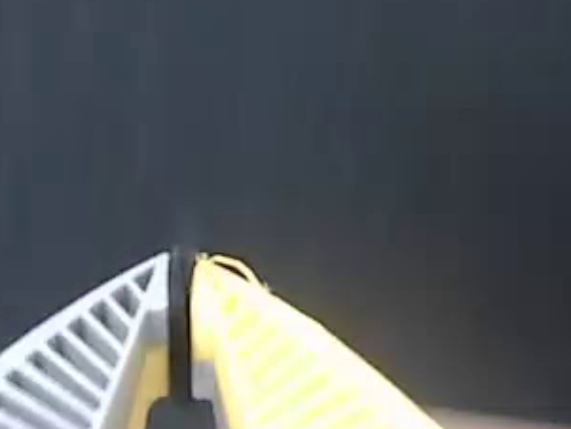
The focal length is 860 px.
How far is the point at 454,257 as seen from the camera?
1.036 feet

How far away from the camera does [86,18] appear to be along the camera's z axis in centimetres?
30.5

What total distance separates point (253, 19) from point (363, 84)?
4.7 cm

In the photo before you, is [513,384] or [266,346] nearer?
[266,346]

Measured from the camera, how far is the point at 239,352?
0.110 m

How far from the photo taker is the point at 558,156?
0.321 m

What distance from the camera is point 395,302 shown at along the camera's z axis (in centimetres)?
31.3

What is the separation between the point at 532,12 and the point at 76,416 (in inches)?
10.73

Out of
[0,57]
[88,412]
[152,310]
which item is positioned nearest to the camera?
[88,412]

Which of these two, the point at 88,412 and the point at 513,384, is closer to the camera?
the point at 88,412

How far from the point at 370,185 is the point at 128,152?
88 millimetres

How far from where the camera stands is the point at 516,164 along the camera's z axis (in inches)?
12.57

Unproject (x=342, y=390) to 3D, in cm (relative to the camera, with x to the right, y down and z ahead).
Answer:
(0.6, 2.0, 10.1)

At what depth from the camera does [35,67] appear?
0.303 m

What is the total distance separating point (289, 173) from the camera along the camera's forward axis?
31.2 cm

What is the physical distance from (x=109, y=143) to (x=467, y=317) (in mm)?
142

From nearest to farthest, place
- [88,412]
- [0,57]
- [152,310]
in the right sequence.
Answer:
[88,412]
[152,310]
[0,57]

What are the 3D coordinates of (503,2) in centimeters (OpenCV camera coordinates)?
(8.1, -7.8, 32.1)

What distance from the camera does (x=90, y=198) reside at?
302 millimetres

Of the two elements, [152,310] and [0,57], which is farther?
[0,57]

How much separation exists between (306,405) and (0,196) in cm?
22.6

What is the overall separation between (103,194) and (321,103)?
0.085 meters

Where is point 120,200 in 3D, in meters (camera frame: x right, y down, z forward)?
(-0.059, -0.005, 0.304)
